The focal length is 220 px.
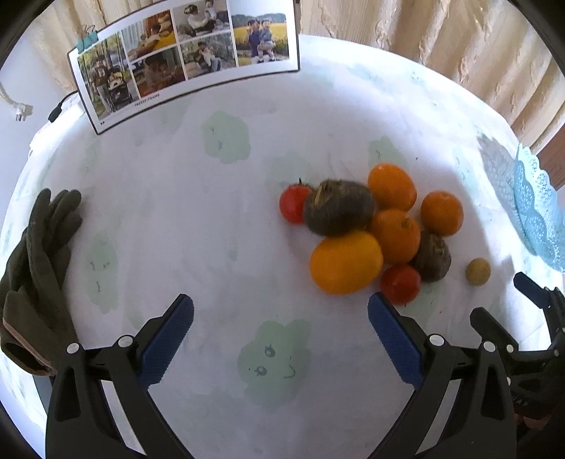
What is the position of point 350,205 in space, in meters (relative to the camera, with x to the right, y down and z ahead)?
(0.037, -0.014, 0.108)

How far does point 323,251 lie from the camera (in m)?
0.118

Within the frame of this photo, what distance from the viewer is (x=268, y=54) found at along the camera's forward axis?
204 millimetres

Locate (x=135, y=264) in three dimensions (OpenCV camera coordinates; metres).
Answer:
(-0.111, 0.024, 0.140)

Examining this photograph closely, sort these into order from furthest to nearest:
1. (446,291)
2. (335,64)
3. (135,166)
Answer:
(335,64), (135,166), (446,291)

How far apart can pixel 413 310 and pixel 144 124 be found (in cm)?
32.4

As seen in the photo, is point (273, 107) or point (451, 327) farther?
point (273, 107)

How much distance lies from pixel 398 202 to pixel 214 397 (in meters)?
0.182

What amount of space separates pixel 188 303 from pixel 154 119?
21.9 cm

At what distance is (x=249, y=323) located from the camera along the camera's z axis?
12.8cm

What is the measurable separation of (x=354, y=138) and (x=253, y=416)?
9.56 inches

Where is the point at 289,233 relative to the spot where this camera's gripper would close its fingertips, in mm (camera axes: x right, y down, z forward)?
(7, -35, 20)

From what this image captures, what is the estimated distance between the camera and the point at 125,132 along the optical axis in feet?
0.636

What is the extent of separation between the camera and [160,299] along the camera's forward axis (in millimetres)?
131

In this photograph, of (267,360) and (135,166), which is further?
(135,166)

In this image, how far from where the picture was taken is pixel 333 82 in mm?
224

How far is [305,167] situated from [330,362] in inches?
5.74

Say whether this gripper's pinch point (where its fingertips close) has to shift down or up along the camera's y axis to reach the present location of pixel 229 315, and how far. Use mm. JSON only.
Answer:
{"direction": "down", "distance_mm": 18}

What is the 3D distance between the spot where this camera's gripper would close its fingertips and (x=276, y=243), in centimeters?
3.3

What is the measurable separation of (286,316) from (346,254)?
55mm

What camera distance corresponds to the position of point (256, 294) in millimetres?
135

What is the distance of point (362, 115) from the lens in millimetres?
200

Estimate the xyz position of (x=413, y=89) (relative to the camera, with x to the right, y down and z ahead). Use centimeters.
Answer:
(21.0, -22.6, 23.7)

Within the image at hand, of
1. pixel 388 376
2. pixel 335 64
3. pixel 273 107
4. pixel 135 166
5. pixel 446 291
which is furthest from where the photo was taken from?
pixel 335 64

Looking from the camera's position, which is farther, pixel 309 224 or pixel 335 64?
pixel 335 64

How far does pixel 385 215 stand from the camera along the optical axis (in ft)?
0.413

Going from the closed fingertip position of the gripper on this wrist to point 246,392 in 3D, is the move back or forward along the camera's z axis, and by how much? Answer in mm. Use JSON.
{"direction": "back", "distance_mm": 19}
